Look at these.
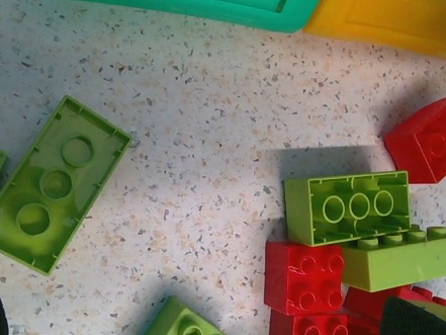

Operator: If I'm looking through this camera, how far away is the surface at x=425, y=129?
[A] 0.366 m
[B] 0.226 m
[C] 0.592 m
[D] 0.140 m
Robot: [B] 0.226 m
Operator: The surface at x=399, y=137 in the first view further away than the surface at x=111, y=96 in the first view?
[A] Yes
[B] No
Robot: [A] Yes
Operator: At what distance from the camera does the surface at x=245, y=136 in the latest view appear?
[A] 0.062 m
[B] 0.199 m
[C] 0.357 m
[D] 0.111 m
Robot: [B] 0.199 m
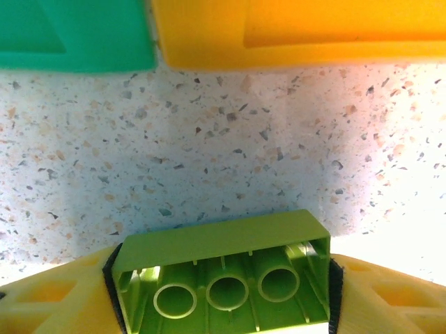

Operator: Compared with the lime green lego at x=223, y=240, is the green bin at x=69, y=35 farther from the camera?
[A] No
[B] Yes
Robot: [A] No
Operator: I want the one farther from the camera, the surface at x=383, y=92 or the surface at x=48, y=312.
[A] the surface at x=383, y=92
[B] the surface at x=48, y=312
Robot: [A] the surface at x=383, y=92
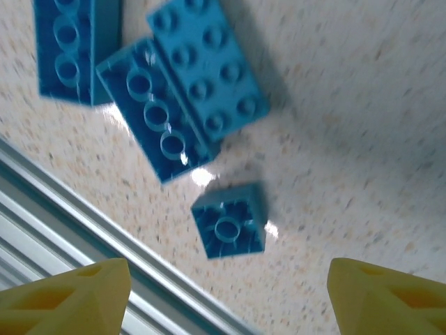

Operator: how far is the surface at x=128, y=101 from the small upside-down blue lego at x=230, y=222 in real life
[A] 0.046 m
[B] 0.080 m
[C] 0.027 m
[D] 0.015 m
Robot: [B] 0.080 m
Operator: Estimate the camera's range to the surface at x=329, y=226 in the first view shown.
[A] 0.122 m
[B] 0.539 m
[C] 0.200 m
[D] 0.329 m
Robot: [C] 0.200 m
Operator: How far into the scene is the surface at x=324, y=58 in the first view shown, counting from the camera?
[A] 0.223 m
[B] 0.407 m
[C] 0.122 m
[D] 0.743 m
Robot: [A] 0.223 m
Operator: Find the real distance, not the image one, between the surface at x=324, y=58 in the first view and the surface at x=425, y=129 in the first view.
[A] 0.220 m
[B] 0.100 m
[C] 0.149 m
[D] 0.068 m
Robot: [D] 0.068 m
